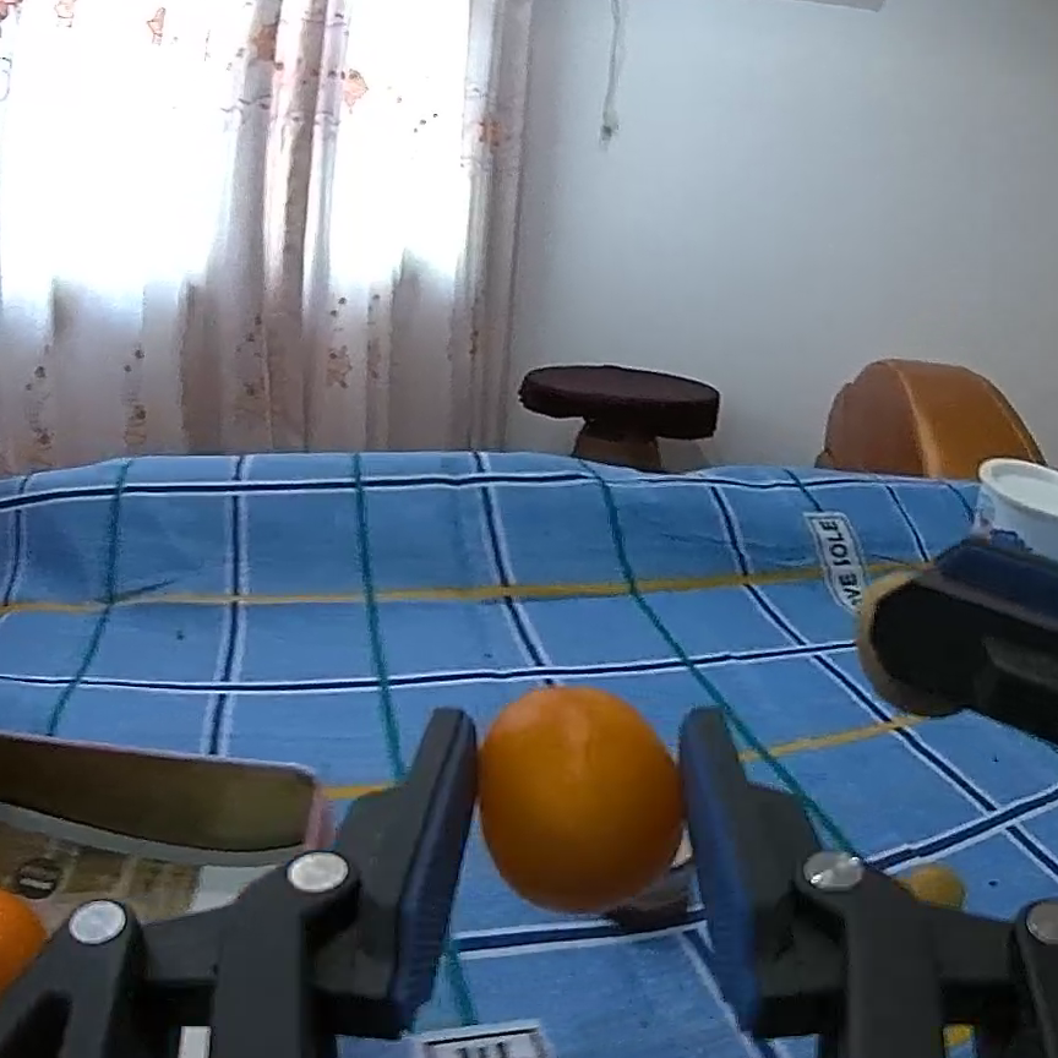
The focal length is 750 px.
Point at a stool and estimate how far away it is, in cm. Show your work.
Position in the image: (628, 408)
Opposite edges: (518, 395), (711, 433)
Apparent size = sqrt((711 - 518)**2 + (433 - 395)**2) = 197 px
Actual size ~ 57.9 cm
Distance = focal length * actual size / apparent size = 750 * 57.9 / 197 = 220.4 cm
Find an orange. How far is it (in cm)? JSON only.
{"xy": [581, 784], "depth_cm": 10.9}
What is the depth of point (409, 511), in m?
0.44
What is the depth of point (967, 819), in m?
0.27
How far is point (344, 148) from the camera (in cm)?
151.4
